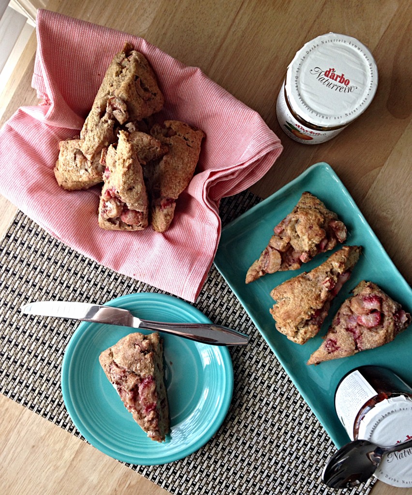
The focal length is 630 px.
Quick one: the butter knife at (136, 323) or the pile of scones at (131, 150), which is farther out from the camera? butter knife
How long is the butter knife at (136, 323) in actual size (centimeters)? 22
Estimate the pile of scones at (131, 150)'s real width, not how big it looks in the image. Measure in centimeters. 17
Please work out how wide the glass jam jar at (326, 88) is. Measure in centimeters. 8
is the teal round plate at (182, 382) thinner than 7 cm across No
